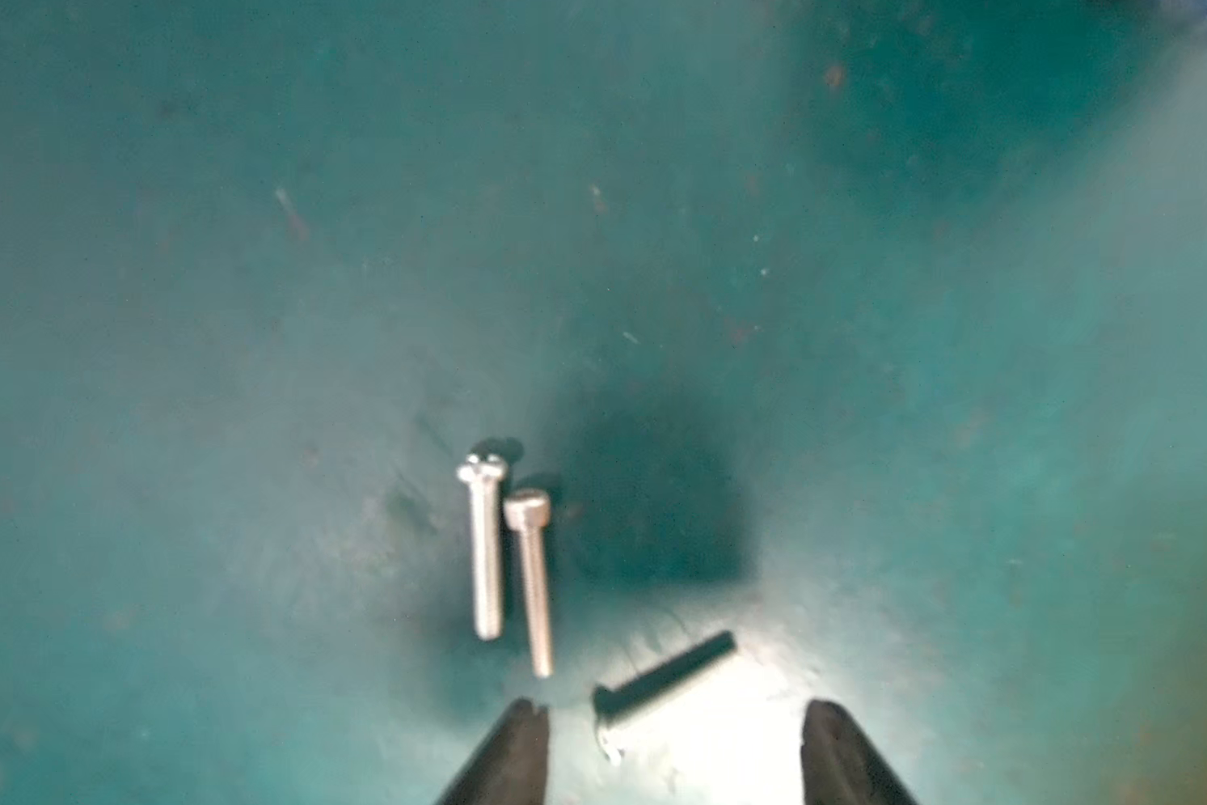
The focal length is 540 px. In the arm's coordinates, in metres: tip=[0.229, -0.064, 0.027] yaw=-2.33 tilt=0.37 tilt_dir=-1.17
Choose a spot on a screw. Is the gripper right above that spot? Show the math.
Screw: at (526, 510)
Where the gripper would land: (665, 671)
Offset right in the image ≈ -0.027 m
Offset up in the image ≈ 0.035 m
Image right, in the arm's axes = (cos(yaw), sin(yaw)) = (cos(-2.33), sin(-2.33)) = (-0.688, -0.725)
Image up, in the arm's axes = (-sin(yaw), cos(yaw)) = (0.725, -0.688)
Move = offset right × image right + offset up × image up = -0.027 × (-0.688, -0.725) + 0.035 × (0.725, -0.688) = (0.044, -0.005) m
Target = tip + move = (0.229, -0.064) + (0.044, -0.005) = (0.273, -0.069) m
Distance to move = √(0.044² + (-0.005)²) = 0.044 m
Lined up (within 0.02 m)? 0.044 ≥ 0.02, so no
